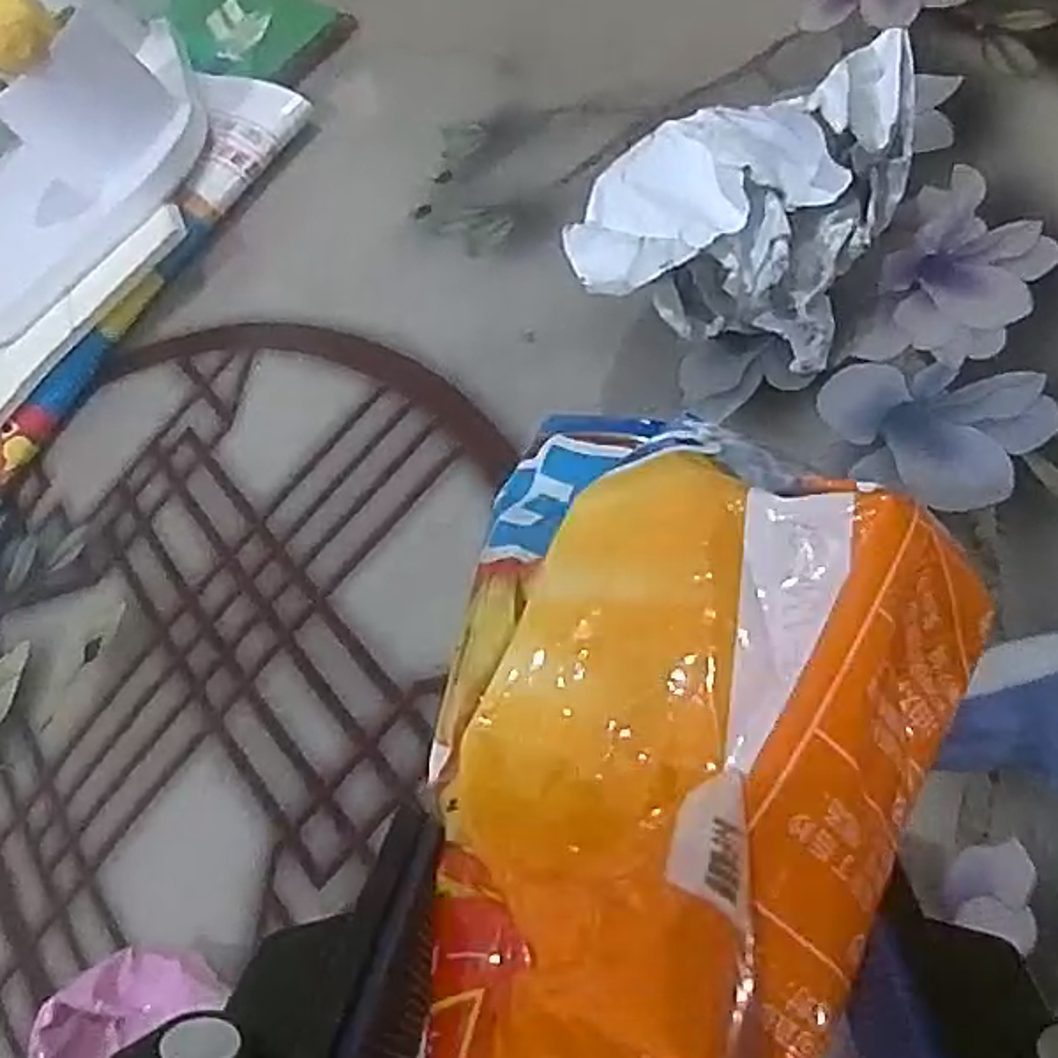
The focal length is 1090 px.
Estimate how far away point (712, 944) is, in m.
0.093
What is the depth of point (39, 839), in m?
0.301
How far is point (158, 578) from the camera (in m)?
0.328
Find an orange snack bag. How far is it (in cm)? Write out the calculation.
Pixel: (703, 689)
Edge pixels: (448, 832), (851, 972)
Apparent span = sqrt((851 - 448)**2 + (972 - 832)**2) = 427 px
Actual span ~ 4.3 cm
Distance from the camera = focal length * actual span / apparent span = 1090 * 4.3 / 427 = 11.0 cm
